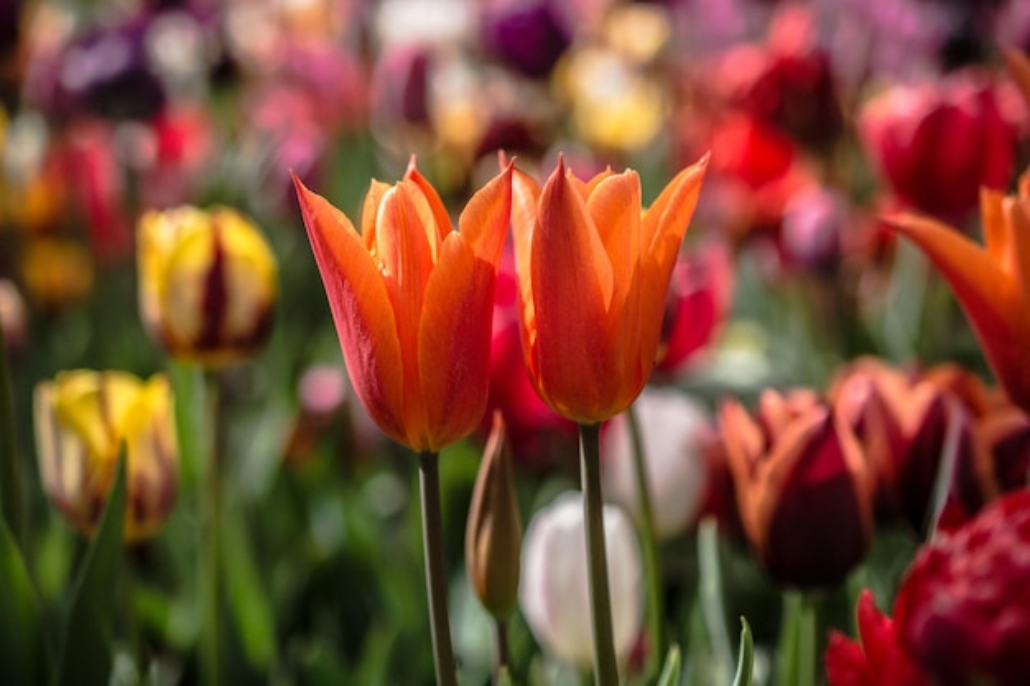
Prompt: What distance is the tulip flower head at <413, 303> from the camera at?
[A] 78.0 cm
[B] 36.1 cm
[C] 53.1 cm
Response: C

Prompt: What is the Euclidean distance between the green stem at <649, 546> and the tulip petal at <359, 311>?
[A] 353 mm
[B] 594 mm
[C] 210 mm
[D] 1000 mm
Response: C

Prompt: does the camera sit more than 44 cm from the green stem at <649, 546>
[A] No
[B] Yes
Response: B

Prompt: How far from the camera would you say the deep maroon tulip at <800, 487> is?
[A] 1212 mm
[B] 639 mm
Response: B

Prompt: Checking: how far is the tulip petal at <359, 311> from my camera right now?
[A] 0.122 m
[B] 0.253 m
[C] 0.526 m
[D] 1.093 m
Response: C

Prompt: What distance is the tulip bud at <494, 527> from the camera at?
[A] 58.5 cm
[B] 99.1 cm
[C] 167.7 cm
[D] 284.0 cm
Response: A

